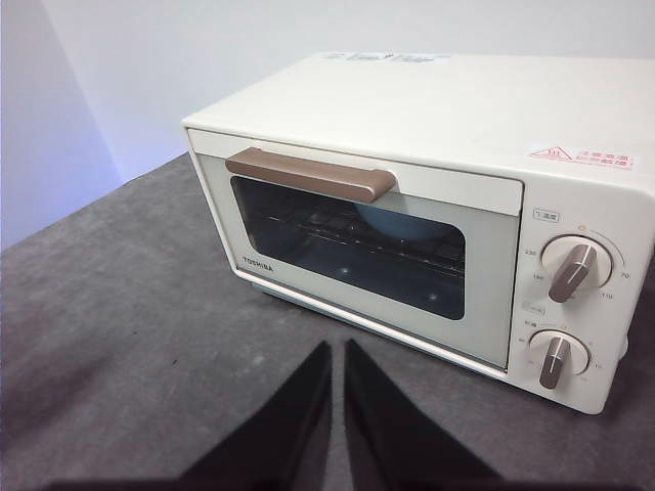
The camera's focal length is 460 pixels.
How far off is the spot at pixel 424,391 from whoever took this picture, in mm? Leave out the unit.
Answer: 381
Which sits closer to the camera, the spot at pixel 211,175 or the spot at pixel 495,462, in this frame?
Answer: spot at pixel 495,462
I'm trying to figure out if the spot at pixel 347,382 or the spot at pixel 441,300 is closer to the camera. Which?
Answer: spot at pixel 347,382
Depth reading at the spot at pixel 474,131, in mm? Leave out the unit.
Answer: 294
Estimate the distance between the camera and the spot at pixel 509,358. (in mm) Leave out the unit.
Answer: 331
